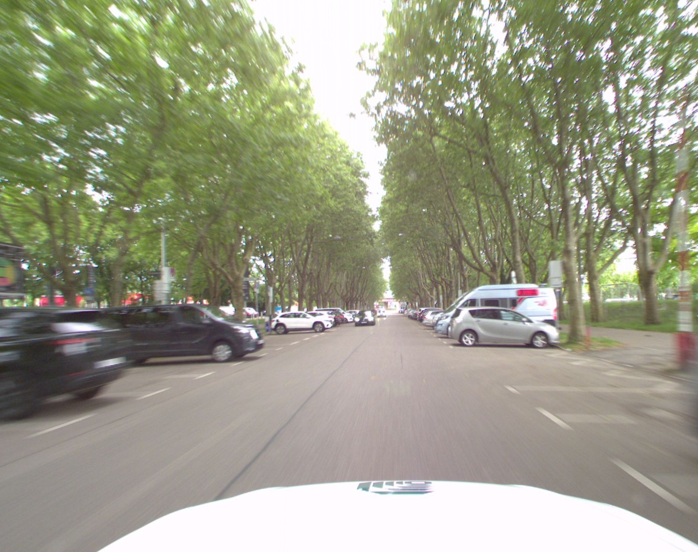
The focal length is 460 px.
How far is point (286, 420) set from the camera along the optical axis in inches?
252

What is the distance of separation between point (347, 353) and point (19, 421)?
31.9ft

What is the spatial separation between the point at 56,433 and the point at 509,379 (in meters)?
7.93

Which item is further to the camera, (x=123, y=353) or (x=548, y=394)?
(x=123, y=353)

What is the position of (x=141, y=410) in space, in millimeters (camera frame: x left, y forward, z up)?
(3368, 7734, -2198)

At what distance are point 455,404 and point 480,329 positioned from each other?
1116 centimetres

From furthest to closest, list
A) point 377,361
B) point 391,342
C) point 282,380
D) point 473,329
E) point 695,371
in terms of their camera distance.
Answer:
1. point 391,342
2. point 473,329
3. point 377,361
4. point 282,380
5. point 695,371

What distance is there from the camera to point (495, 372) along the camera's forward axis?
34.6ft

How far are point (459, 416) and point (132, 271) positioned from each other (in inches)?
2980

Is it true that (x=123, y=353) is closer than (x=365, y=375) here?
Yes

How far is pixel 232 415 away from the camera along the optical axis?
6931 millimetres

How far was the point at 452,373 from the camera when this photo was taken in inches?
415

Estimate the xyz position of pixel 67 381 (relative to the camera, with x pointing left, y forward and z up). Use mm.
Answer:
(4398, 7562, -1661)

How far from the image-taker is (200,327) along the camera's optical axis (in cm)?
1483

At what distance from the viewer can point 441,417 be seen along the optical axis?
20.4ft

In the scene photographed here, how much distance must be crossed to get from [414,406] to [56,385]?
5617 mm

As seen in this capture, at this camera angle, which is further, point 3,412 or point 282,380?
point 282,380

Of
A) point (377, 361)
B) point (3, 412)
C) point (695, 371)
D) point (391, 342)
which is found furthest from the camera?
point (391, 342)

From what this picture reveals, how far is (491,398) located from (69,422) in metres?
6.58

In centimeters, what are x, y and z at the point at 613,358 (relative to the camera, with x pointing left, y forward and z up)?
(-840, 1357, -256)

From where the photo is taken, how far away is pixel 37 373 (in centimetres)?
740

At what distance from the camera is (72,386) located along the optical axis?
7.67 metres

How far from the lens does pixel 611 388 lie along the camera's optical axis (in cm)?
835
